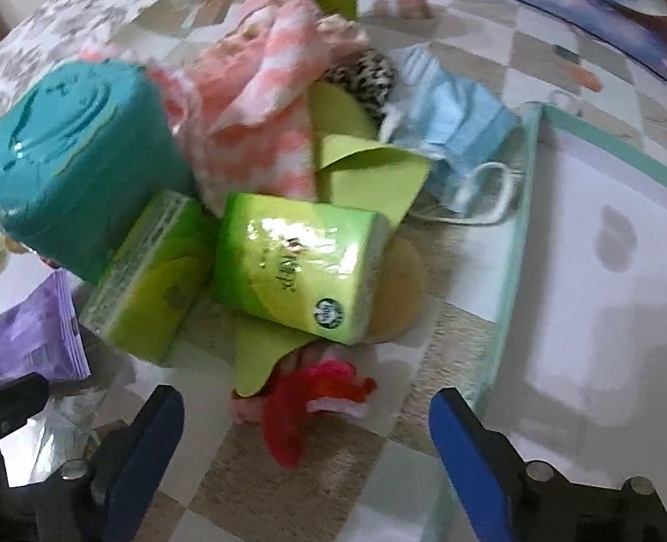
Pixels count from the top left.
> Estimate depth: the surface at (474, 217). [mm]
around 191mm
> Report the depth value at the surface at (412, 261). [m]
around 0.166m
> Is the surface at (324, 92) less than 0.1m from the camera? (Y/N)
N
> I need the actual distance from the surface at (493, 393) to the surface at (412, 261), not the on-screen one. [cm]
around 6.8cm
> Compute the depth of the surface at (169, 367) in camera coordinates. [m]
around 0.162m
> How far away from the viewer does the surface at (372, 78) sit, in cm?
around 18.0cm
